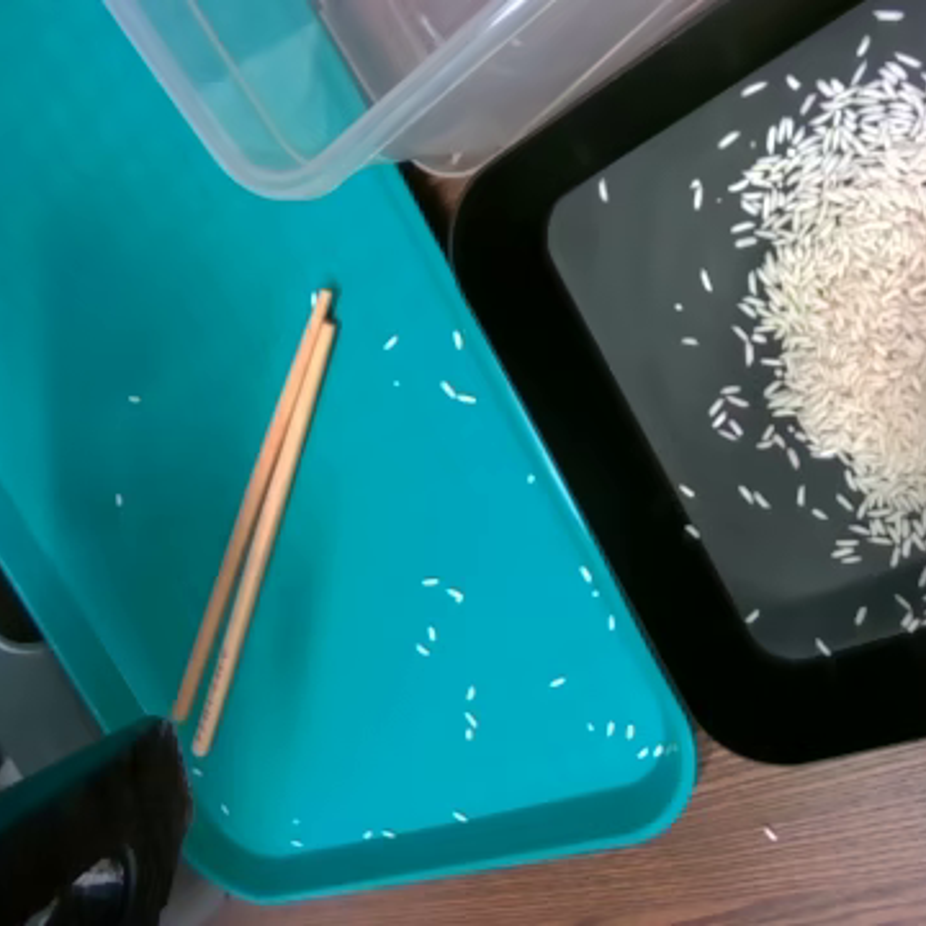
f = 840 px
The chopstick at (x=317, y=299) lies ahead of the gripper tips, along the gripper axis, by 8.5 inches.
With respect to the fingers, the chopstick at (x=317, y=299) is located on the left.
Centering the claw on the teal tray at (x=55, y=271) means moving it 8.6 inches to the left and 0.0 inches up.
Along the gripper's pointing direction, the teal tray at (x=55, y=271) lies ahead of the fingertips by 10.5 inches.
